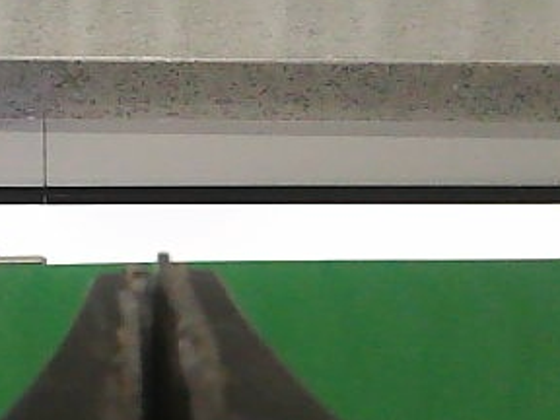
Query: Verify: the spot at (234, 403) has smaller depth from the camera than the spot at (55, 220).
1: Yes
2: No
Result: 1
